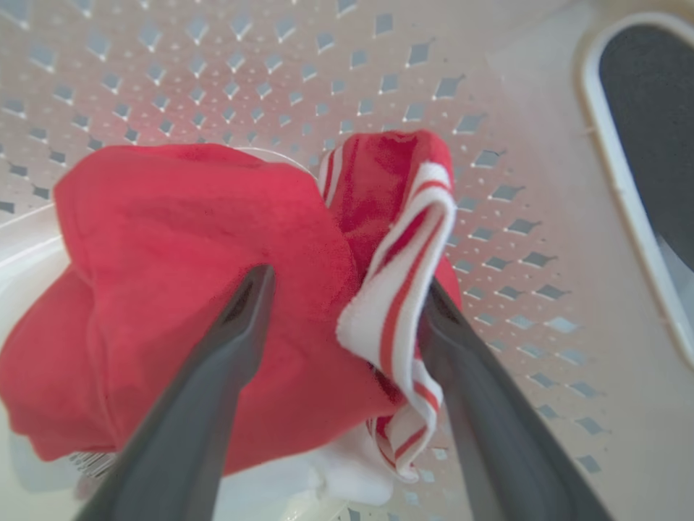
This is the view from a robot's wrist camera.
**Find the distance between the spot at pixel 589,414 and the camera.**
Close to 4.8 in.

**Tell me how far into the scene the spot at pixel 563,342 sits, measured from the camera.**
Maybe 4.8 in.

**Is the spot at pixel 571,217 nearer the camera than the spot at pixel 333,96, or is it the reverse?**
The spot at pixel 571,217 sits closer.

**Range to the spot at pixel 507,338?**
5.5 in from the camera.

